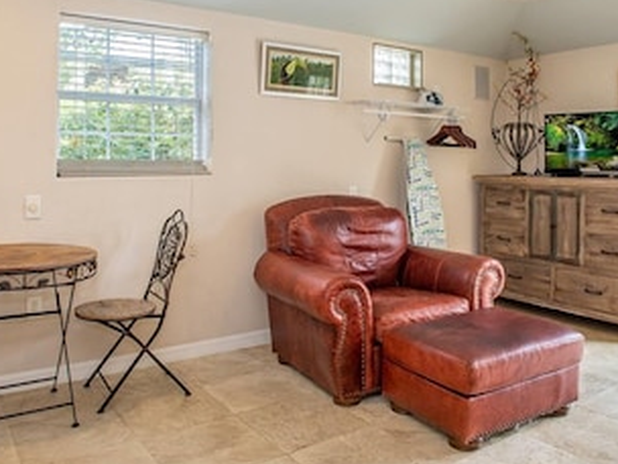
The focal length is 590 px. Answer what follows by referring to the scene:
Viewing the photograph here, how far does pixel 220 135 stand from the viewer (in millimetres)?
3808

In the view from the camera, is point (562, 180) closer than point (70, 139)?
No

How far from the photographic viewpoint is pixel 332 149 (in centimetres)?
432

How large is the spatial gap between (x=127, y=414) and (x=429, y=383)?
1.49 metres

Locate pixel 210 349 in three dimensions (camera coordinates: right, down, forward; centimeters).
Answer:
(-63, 73, 393)

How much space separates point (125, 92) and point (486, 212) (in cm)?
320

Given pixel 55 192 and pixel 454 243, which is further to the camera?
pixel 454 243

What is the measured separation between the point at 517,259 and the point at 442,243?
68 cm

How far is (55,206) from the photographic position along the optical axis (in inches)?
132

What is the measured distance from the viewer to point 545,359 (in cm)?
281

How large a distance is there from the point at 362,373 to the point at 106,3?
100 inches

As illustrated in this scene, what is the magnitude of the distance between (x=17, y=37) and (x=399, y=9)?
8.36 ft

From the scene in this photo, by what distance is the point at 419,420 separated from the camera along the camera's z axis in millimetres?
2952

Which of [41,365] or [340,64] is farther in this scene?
[340,64]

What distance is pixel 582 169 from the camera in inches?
182

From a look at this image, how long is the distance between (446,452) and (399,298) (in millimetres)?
919

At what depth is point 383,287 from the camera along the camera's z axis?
3.73m

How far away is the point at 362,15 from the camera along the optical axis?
412 centimetres

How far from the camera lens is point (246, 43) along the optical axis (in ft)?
12.6

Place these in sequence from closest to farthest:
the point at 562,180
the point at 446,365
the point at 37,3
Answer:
the point at 446,365
the point at 37,3
the point at 562,180

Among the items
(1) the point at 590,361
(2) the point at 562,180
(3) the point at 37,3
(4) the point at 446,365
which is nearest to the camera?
(4) the point at 446,365

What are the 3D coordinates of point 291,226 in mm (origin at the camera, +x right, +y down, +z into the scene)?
(-100, -47, 3637)

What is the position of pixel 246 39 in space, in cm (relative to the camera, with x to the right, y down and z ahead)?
(-41, -130, 383)
